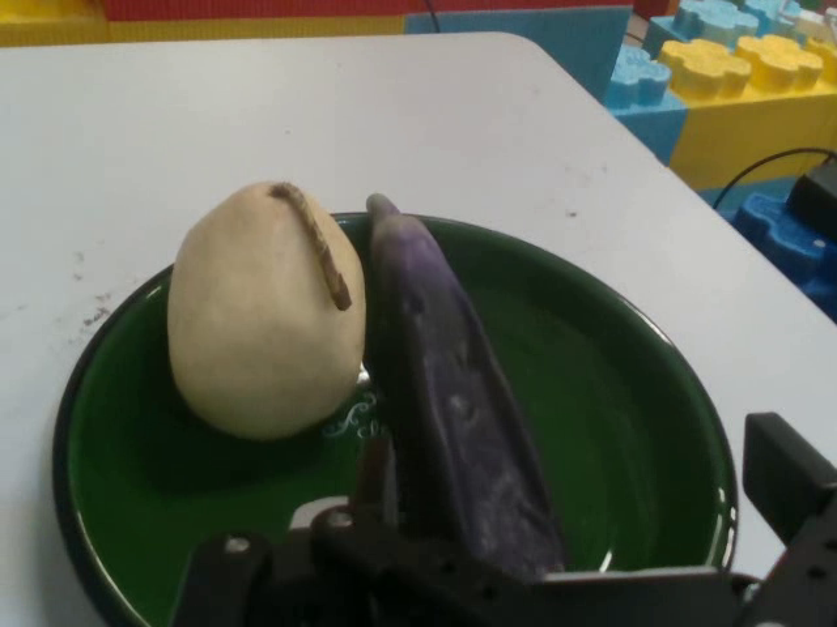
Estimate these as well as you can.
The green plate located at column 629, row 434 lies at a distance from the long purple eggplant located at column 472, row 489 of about 89 mm.
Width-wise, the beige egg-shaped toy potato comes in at 63 mm.
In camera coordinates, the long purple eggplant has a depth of 238 mm.
